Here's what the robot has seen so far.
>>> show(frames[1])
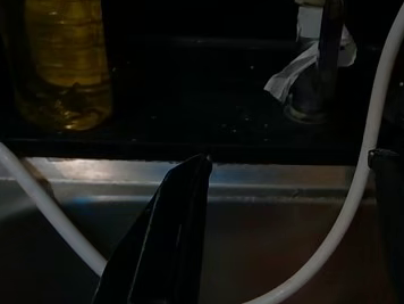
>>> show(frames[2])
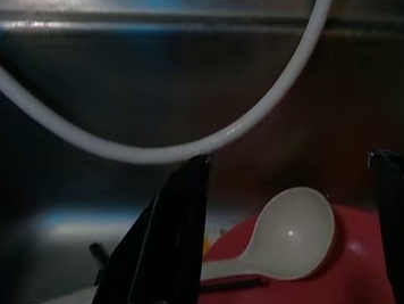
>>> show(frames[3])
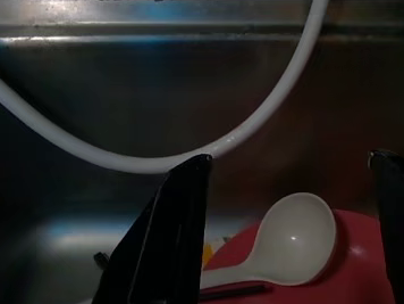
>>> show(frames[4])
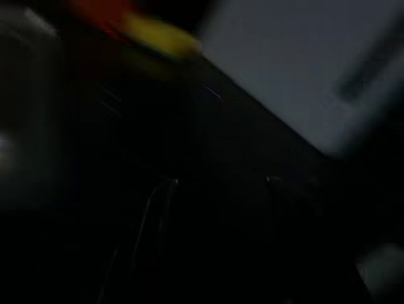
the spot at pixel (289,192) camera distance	9.4 cm
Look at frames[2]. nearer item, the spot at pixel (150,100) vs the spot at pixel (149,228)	the spot at pixel (149,228)
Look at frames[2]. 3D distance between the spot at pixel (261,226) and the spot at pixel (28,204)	18.3 cm
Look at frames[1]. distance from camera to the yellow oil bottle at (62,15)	33.6 cm
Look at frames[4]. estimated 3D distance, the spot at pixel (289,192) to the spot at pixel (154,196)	5.0 cm
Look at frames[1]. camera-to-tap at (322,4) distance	31.0 cm
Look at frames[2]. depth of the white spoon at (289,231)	34.8 cm
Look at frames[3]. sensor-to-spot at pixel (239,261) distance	36.5 cm
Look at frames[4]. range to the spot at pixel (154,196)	9.0 cm
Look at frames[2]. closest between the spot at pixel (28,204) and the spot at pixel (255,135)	the spot at pixel (255,135)
